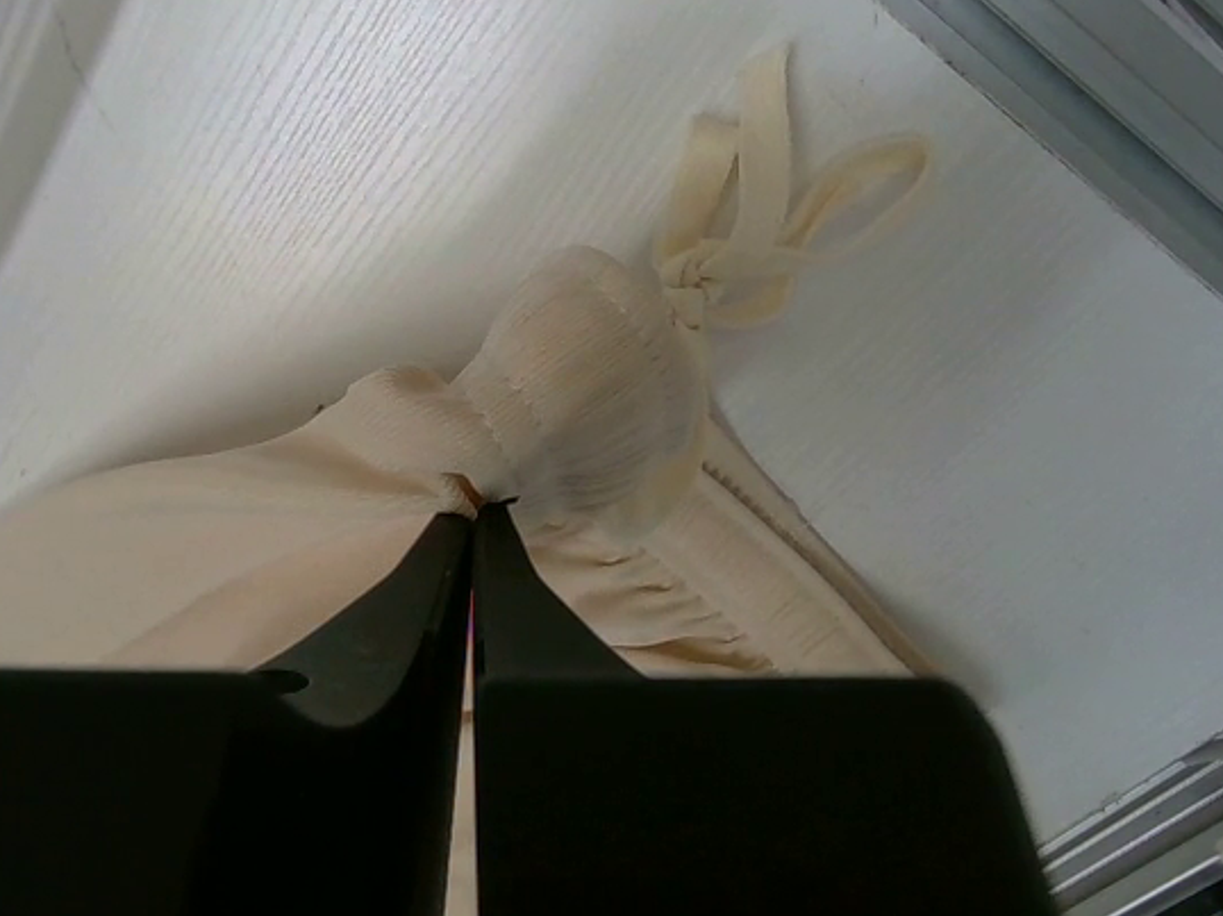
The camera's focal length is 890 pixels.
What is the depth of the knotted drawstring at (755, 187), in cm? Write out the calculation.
Real size ≈ 5.4 cm
Opposite edges: (692, 129), (832, 258)
Size in the image = √((832 - 692)² + (258 - 129)²) = 190 px
Depth = focal length × real size / size in the image = 890 × 5.4 / 190 = 25.3 cm
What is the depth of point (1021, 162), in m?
0.235
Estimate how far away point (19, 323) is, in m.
0.298
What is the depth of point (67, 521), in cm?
30.8
